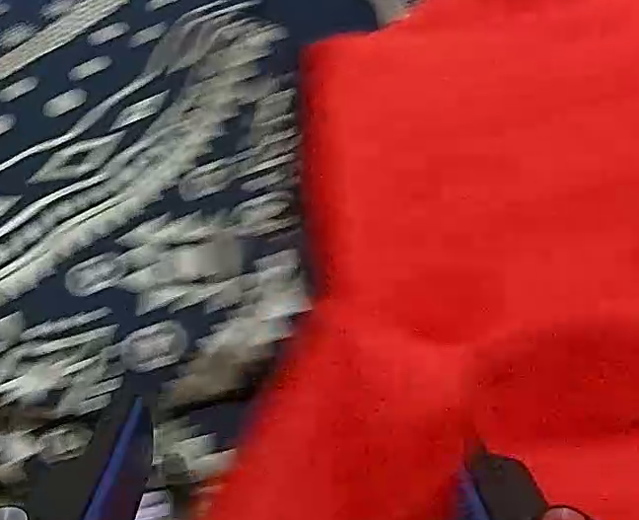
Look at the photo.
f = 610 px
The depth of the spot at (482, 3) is 17.6 centimeters.
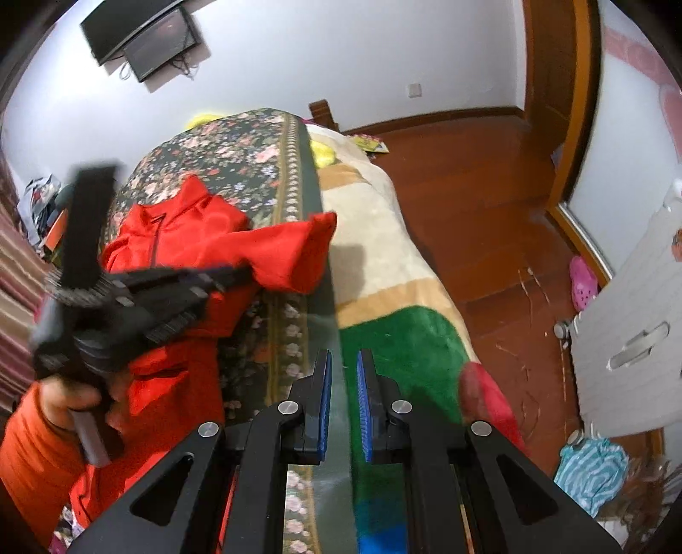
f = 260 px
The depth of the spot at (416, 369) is 19.4 centimeters.
